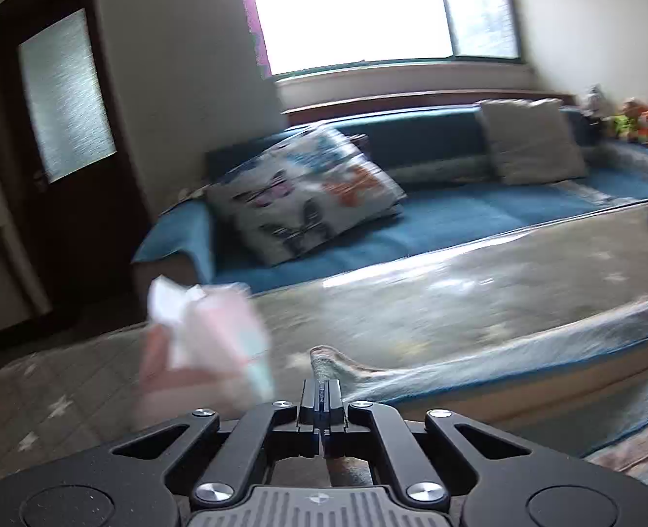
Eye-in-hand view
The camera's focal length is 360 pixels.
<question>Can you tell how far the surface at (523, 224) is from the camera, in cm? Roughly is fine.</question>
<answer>122 centimetres</answer>
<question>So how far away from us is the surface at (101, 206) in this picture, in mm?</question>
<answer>1751 millimetres</answer>
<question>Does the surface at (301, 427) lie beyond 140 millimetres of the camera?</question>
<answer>no</answer>
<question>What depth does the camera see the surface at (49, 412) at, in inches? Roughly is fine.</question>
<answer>10 inches</answer>
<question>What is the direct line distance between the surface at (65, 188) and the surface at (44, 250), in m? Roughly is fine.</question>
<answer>0.40 metres</answer>
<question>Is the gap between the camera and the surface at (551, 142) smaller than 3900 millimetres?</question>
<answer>yes</answer>
